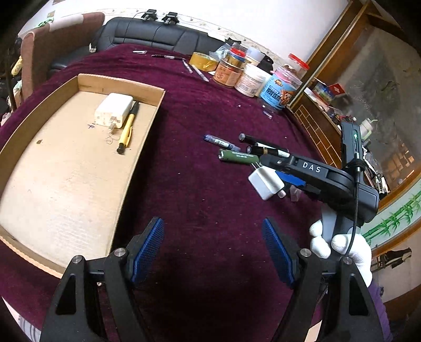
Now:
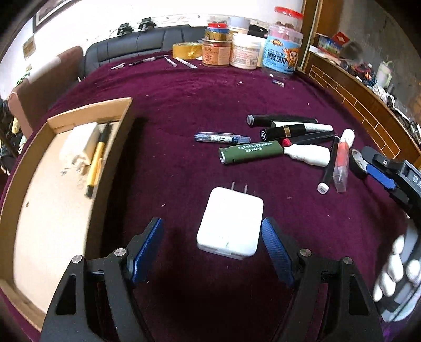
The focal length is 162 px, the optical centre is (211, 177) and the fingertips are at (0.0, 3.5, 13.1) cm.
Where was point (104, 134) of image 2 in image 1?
[134, 109]
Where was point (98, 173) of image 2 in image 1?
[129, 138]
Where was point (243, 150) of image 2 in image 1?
[234, 155]
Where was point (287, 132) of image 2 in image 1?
[265, 152]
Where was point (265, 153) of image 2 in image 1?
[248, 161]
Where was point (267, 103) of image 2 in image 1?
[255, 129]
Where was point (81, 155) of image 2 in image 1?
[117, 118]
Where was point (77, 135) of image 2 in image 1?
[114, 100]
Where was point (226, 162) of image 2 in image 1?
[222, 159]
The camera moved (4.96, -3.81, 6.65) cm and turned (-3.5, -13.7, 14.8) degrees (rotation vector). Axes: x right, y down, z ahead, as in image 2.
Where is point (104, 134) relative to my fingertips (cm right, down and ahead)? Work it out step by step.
In image 1: (134, 109)
Lens distortion: too large to triangulate
Estimated depth ≈ 18.0 cm
Right of the camera ≈ -14.6 cm
Down from the camera ≈ -5.9 cm
Offset = (right, down, depth) - fingertips = (-14.6, -5.9, 18.0) - (0.0, 3.5, 13.1) = (-14.6, -9.4, 4.9) cm
Is that point where the fingertips would close? no
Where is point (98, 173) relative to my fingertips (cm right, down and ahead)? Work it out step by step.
In image 1: (129, 138)
Lens distortion: too large to triangulate
Estimated depth ≈ 14.7 cm
Right of the camera ≈ -12.5 cm
Down from the camera ≈ -0.5 cm
Offset = (right, down, depth) - fingertips = (-12.5, -0.5, 14.7) - (0.0, 3.5, 13.1) = (-12.5, -4.0, 1.6) cm
Is that point where the fingertips would close? no
